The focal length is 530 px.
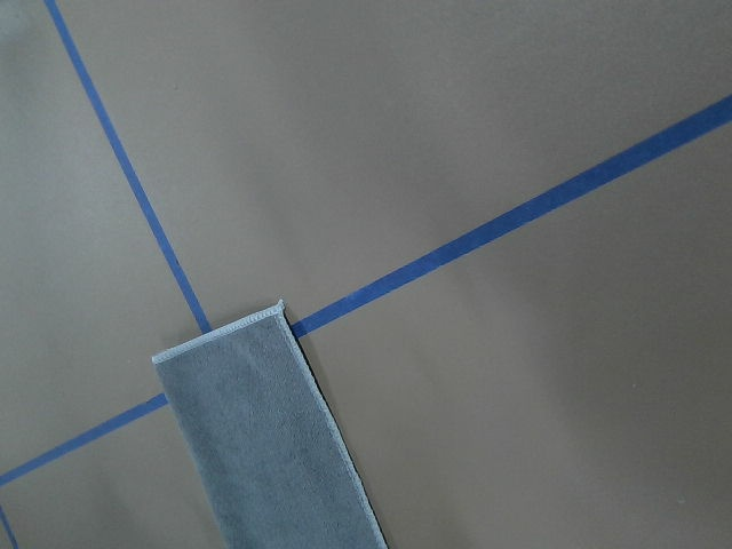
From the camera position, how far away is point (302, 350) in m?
0.35

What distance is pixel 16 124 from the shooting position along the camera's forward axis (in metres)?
0.45

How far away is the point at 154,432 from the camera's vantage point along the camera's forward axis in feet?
1.43

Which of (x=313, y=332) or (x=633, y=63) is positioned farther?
(x=313, y=332)

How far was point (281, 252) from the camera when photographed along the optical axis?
0.35 meters

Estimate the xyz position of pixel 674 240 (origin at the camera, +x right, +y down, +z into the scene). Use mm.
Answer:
(146, -15, 249)

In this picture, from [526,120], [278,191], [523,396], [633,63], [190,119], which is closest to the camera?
[633,63]

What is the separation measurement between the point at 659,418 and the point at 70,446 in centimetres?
48.8

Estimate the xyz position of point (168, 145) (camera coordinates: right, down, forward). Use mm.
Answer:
(-141, -91, 377)

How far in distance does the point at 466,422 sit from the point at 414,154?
159 millimetres

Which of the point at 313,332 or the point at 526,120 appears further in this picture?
the point at 313,332

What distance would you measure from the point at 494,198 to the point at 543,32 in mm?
84

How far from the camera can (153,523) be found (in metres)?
0.45

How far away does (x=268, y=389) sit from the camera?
371 millimetres

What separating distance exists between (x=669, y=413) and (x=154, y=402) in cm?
36.5

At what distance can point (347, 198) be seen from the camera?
0.32 meters

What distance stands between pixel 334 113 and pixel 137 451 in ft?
1.08

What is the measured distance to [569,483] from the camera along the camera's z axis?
0.29 m

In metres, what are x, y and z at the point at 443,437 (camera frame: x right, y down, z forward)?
(0.047, 0.100, 0.319)

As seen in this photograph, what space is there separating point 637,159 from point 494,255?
8.3 cm

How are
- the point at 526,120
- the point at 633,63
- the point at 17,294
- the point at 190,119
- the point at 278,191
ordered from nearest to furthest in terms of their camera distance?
the point at 633,63 → the point at 526,120 → the point at 278,191 → the point at 190,119 → the point at 17,294

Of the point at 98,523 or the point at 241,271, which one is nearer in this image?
the point at 241,271

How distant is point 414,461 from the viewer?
0.33 meters
